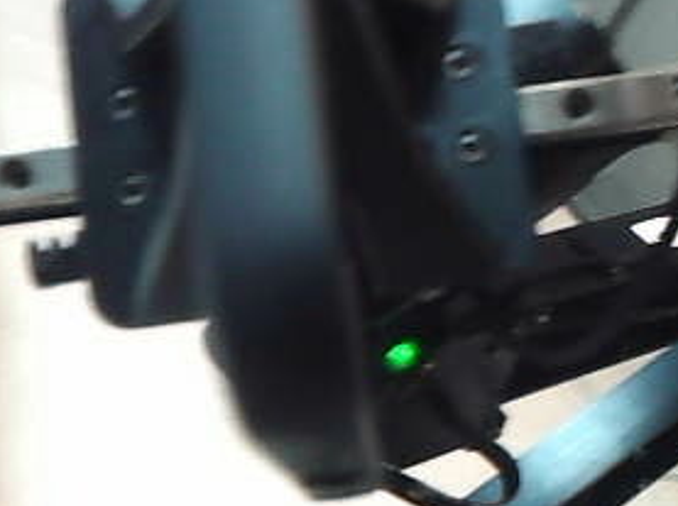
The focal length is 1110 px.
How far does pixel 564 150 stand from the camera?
219mm

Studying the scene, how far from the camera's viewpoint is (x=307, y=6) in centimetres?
8.1

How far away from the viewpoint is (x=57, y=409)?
1.925m

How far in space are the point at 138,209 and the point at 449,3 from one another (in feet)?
0.212

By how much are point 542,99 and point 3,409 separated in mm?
1780

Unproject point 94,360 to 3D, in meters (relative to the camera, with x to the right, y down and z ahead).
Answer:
(-0.452, 0.201, 2.092)

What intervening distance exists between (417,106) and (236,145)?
121 mm

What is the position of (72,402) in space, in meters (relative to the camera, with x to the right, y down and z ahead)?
(-0.462, 0.261, 1.962)

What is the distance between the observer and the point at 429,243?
181 mm

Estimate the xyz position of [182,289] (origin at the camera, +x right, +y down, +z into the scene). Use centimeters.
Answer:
(-2.5, 0.6, 17.9)

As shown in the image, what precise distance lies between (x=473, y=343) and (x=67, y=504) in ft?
5.017

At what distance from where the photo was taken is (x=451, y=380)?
32.6cm

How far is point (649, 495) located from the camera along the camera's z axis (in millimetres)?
2639

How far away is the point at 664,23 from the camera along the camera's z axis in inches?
157.53

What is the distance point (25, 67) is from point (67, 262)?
9.693 feet

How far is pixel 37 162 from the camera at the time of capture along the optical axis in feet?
0.662

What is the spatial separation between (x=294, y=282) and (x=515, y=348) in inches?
11.40

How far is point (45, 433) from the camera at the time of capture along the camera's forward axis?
6.090ft

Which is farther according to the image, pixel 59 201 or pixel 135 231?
pixel 59 201
